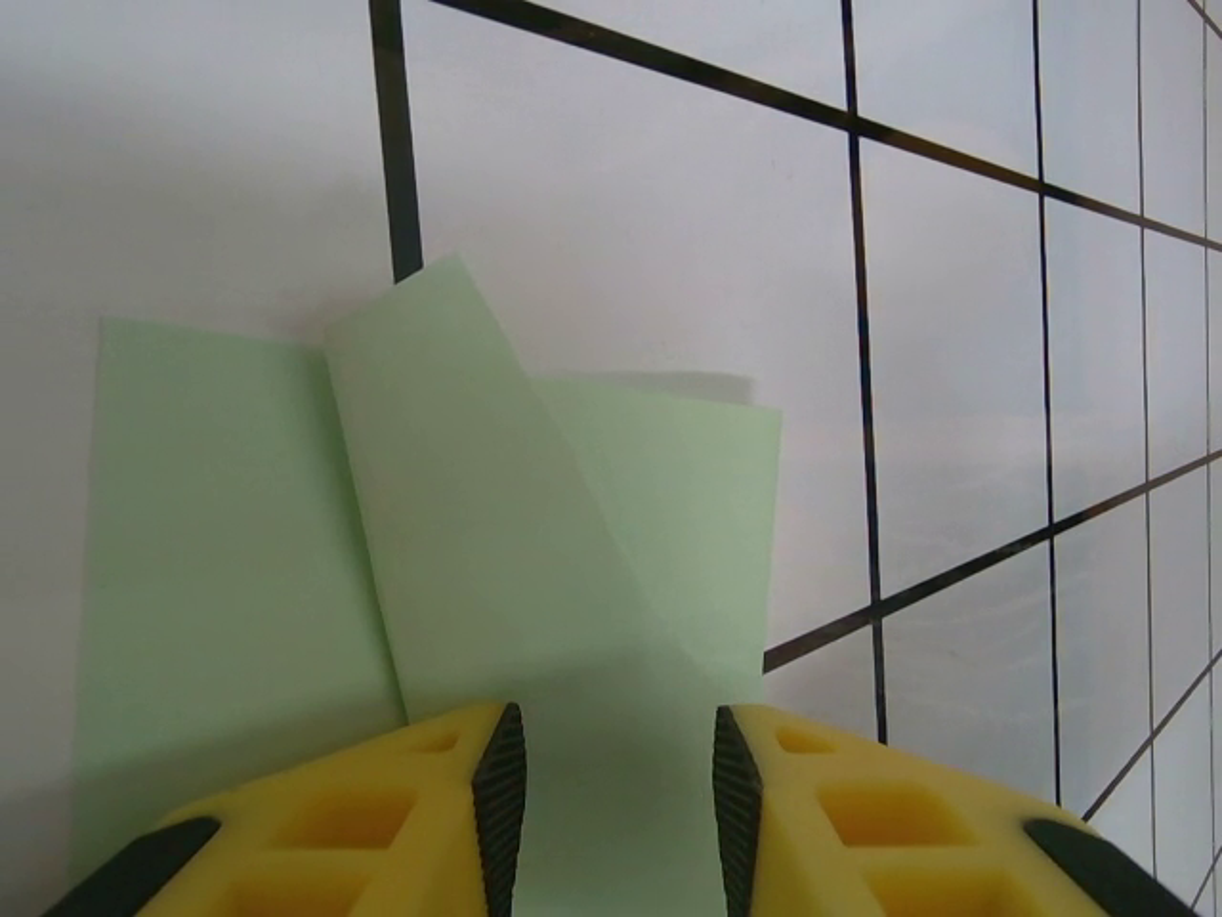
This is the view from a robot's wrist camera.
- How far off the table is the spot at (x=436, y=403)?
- It's 0.0 cm up.
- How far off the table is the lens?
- The camera is at 8.3 cm.
